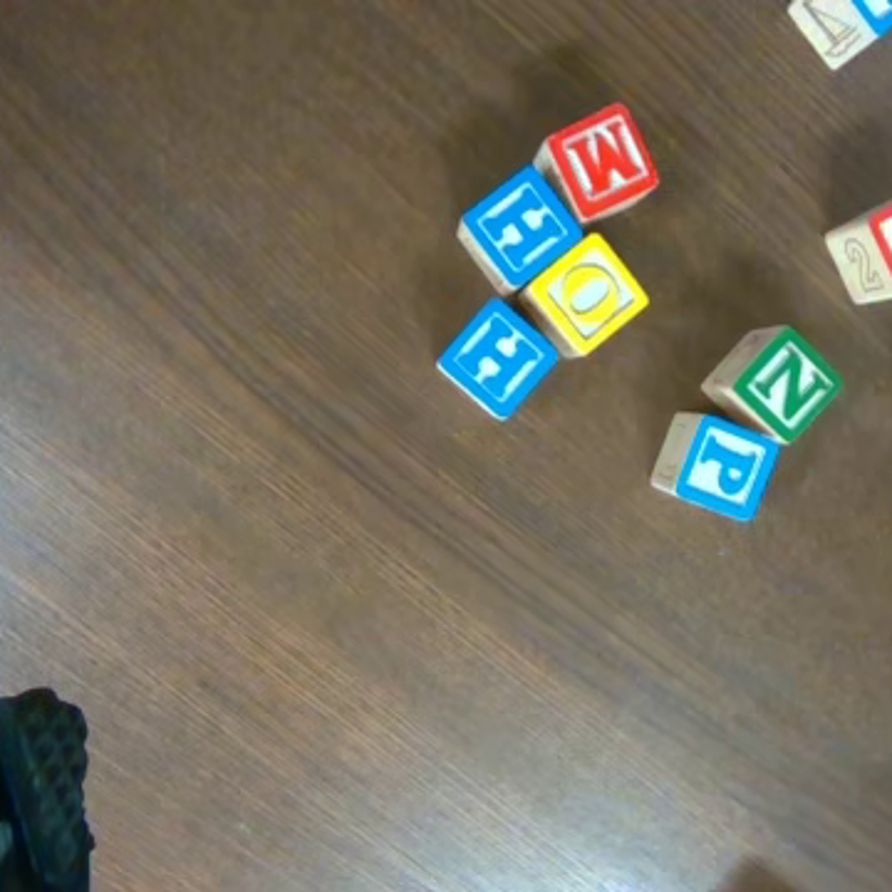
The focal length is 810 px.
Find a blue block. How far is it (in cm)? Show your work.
Pixel: (504, 358)
Opposite edges: (468, 394), (529, 326)
Size in the image = sqrt((529 - 468)^2 + (394 - 326)^2) = 91 px
True size ≈ 3.1 cm
Depth = focal length * true size / size in the image = 810 * 3.1 / 91 = 27.6 cm
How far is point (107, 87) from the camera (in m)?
0.285
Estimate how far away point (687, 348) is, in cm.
30.6
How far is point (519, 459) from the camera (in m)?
0.305
